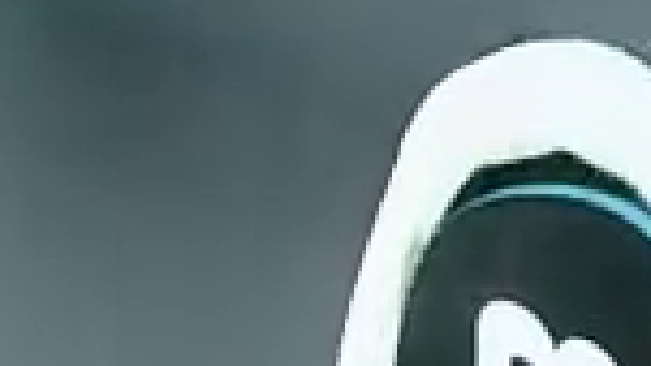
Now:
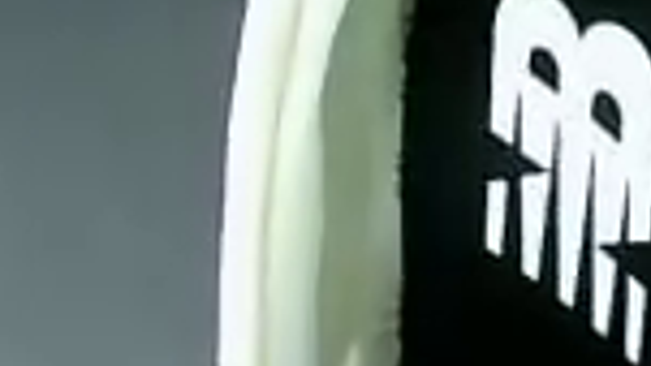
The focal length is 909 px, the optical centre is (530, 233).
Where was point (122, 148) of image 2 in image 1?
out of view
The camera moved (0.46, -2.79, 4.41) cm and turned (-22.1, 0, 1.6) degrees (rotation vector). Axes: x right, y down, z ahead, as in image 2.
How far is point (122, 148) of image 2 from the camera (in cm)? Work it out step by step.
Match in image 1: out of view, so can't triangulate
Depth: about 18.5 cm
